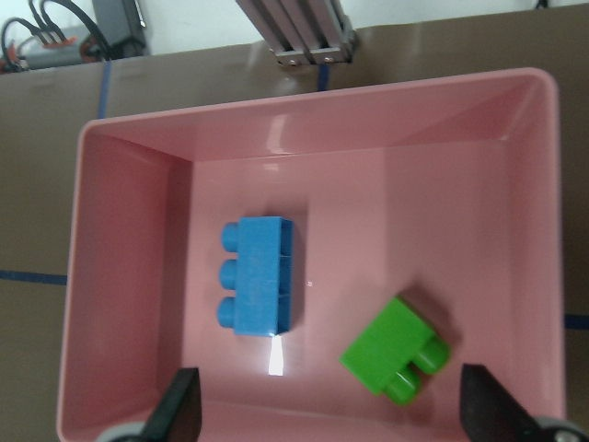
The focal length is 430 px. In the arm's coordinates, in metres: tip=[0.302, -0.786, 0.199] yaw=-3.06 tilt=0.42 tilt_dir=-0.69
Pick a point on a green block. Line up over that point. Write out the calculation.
Green block: at (398, 341)
Going straight down, the gripper lands at: (382, 337)
Offset right in the image: about 0.011 m
Offset up in the image: about -0.003 m
Image right, in the arm's axes = (cos(yaw), sin(yaw)) = (cos(-3.06), sin(-3.06)) = (-0.997, -0.082)
Image up, in the arm's axes = (-sin(yaw), cos(yaw)) = (0.082, -0.997)
Move = offset right * image right + offset up * image up = 0.011 * (-0.997, -0.082) + (-0.003) * (0.082, -0.997) = (-0.011, 0.002) m
Goal = tip + move = (0.302, -0.786) + (-0.011, 0.002) = (0.291, -0.784) m
Distance to move = sqrt((-0.011)^2 + 0.002^2) = 0.011 m
Lined up before the move (within 0.02 m)? 0.011 < 0.02, so yes
